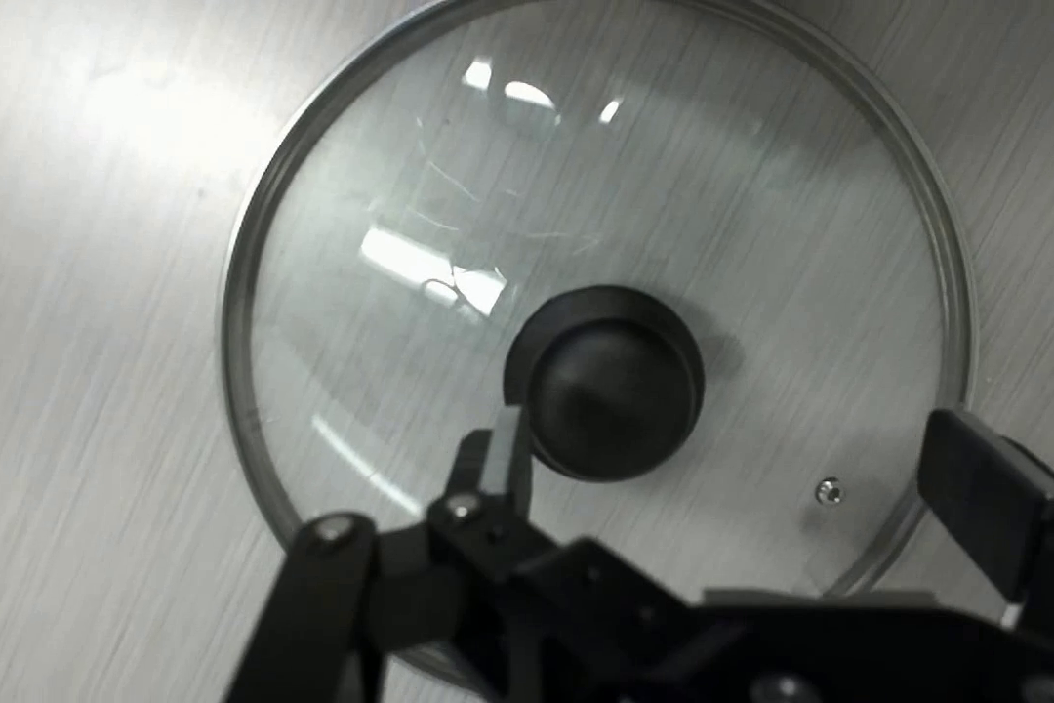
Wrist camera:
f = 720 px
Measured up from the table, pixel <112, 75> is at 0mm.
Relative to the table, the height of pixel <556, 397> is 39mm.
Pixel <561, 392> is 39mm above the table.
